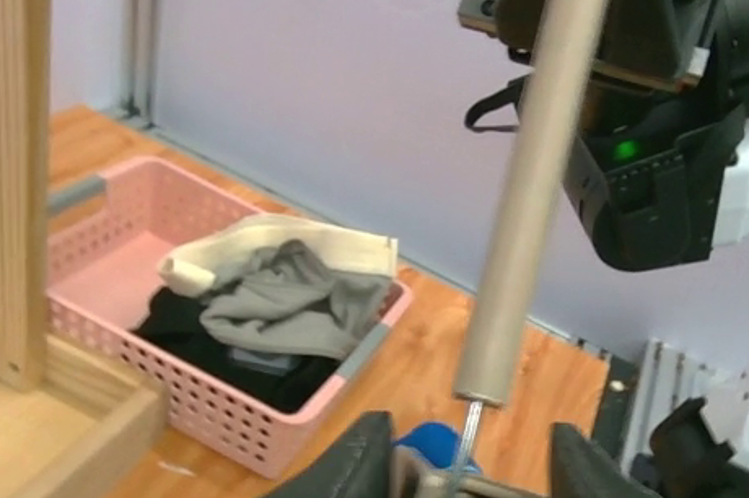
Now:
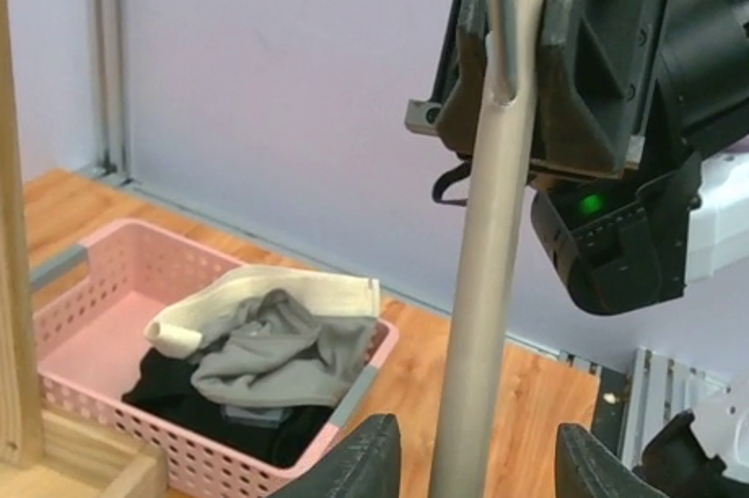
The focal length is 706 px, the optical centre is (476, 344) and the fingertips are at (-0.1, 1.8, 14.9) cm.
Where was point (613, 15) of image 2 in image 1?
out of view
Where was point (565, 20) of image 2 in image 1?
out of view
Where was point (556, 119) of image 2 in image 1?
out of view
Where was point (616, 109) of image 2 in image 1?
[685, 12]
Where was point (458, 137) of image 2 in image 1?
[515, 28]
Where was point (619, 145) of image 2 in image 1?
[684, 50]
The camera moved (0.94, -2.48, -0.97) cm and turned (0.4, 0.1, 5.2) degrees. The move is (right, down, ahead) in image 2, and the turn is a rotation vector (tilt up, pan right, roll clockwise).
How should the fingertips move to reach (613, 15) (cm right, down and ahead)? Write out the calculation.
Match in image 1: out of view, so can't triangulate
Depth by eye ≈ 21.2 cm
Right of the camera = (x - centre x) * depth / focal length = (613 - 476) * 21.2 / 706 = 4.1 cm
Down from the camera = (y - centre y) * depth / focal length = (15 - 344) * 21.2 / 706 = -9.9 cm
Offset = (right, down, depth) - fingertips = (4.1, -9.9, 21.2) - (-0.1, 1.8, 14.9) = (4.2, -11.7, 6.3) cm
Would closing now pinch that exact spot? no
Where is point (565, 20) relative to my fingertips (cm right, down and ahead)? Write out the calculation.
Match in image 1: out of view, so can't triangulate
Depth by eye ≈ 15.7 cm
Right of the camera = (x - centre x) * depth / focal length = (565 - 476) * 15.7 / 706 = 2.0 cm
Down from the camera = (y - centre y) * depth / focal length = (20 - 344) * 15.7 / 706 = -7.2 cm
Offset = (right, down, depth) - fingertips = (2.0, -7.2, 15.7) - (-0.1, 1.8, 14.9) = (2.1, -9.0, 0.8) cm
Would closing now pinch that exact spot? no
